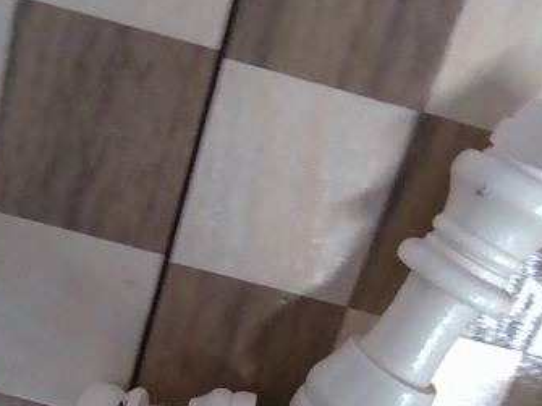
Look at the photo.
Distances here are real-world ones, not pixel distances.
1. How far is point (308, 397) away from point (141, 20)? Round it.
6 cm.
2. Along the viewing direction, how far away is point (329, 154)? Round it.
9 cm.
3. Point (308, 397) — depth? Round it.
9 cm.
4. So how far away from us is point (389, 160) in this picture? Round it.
9 cm.
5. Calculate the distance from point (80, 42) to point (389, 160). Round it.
5 cm.
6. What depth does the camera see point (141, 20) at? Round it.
9 cm.
